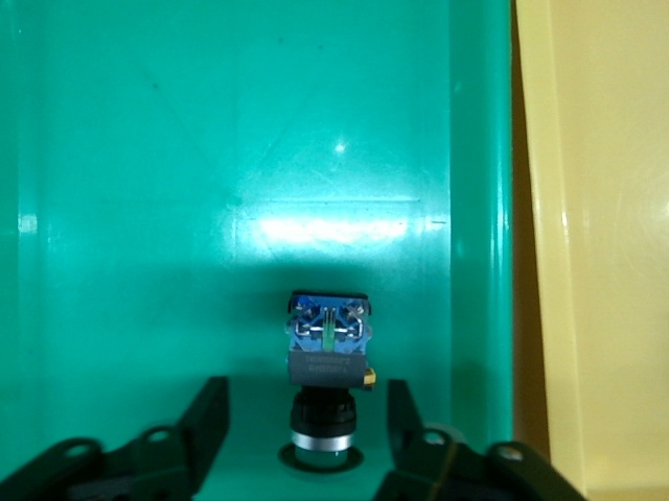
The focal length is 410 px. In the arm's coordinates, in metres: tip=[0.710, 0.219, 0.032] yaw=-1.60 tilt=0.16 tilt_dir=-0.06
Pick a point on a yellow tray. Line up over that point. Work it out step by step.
Yellow tray: pixel (593, 54)
Where the gripper would land: (311, 393)
Error right in the picture ≈ 0.141 m
Error up in the picture ≈ 0.157 m
Picture right, in the arm's axes = (cos(yaw), sin(yaw)) = (cos(-1.60), sin(-1.60)) = (-0.029, -1.000)
Picture up, in the arm's axes = (-sin(yaw), cos(yaw)) = (1.000, -0.029)
Move = error right * picture right + error up * picture up = 0.141 * (-0.029, -1.000) + 0.157 * (1.000, -0.029) = (0.153, -0.146) m
Goal = tip + move = (0.710, 0.219) + (0.153, -0.146) = (0.863, 0.073) m
Distance to move = sqrt(0.153^2 + (-0.146)^2) = 0.211 m
Lined up already (within 0.02 m)? 0.211 >= 0.02, so no
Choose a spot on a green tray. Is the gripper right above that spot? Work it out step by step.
Green tray: pixel (210, 157)
Where the gripper would land: (311, 393)
Error right in the picture ≈ -0.049 m
Error up in the picture ≈ 0.109 m
Picture right, in the arm's axes = (cos(yaw), sin(yaw)) = (cos(-1.60), sin(-1.60)) = (-0.029, -1.000)
Picture up, in the arm's axes = (-sin(yaw), cos(yaw)) = (1.000, -0.029)
Move = error right * picture right + error up * picture up = -0.049 * (-0.029, -1.000) + 0.109 * (1.000, -0.029) = (0.110, 0.046) m
Goal = tip + move = (0.710, 0.219) + (0.110, 0.046) = (0.820, 0.265) m
Distance to move = sqrt(0.110^2 + 0.046^2) = 0.119 m
Lined up (within 0.02 m)? 0.119 >= 0.02, so no
